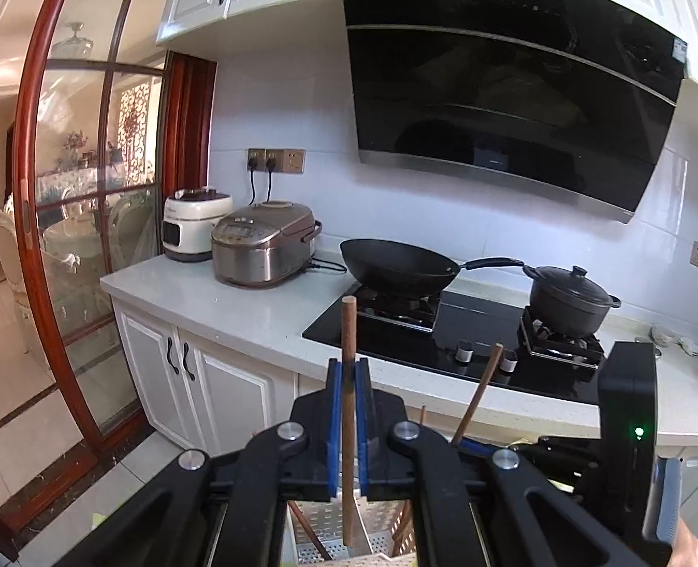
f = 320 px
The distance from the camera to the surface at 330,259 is 45.9 inches.
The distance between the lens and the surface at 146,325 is 32.8 inches.
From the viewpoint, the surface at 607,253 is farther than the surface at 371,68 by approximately 5.3 inches.
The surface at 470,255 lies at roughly 39.8 inches from the camera.
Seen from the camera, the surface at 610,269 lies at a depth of 33.2 inches.
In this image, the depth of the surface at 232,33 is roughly 30.6 inches.
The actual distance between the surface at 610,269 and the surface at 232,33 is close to 60.1 inches.
